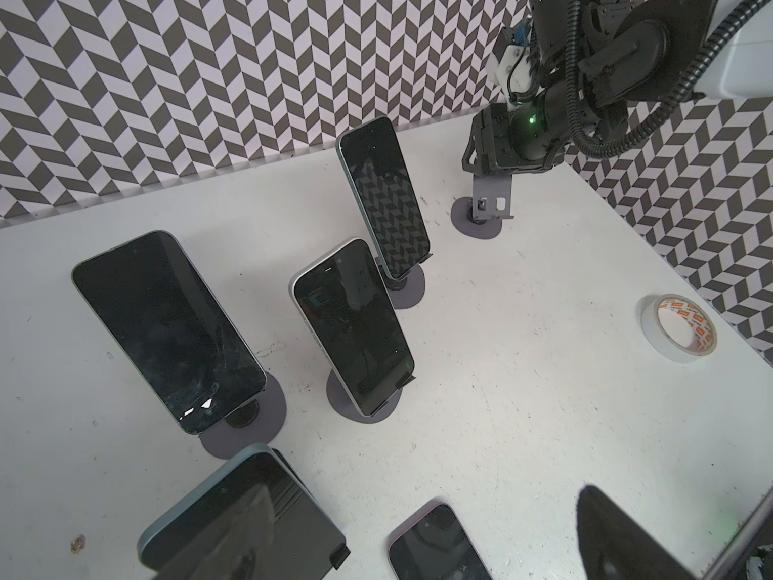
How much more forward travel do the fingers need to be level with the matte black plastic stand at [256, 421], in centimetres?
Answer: 20.3 centimetres
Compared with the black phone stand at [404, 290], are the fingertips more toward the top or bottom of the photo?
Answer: bottom
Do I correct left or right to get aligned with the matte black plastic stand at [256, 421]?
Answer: left
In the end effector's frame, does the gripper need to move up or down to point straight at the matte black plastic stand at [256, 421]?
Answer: down
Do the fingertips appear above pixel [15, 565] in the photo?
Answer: yes
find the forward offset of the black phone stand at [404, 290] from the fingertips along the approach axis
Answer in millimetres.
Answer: 357 millimetres
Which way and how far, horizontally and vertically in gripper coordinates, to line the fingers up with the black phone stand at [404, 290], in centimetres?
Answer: left: 1.1 centimetres; down: 9.6 centimetres
